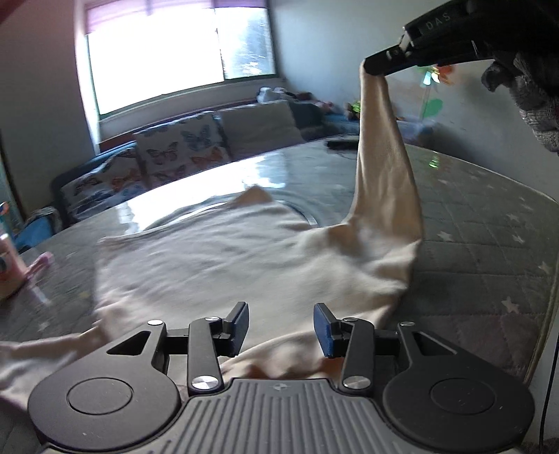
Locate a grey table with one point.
column 481, row 251

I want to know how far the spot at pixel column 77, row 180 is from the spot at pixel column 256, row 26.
2.6 m

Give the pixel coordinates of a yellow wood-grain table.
This image doesn't seem to have a yellow wood-grain table in it.

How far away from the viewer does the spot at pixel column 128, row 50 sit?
1.7 m

